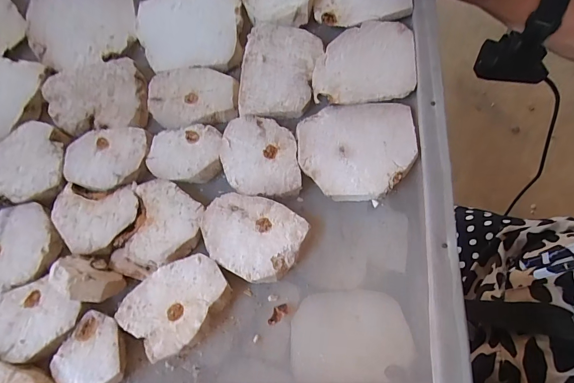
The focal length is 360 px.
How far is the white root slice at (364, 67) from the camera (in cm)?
30.9
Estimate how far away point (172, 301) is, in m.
0.254
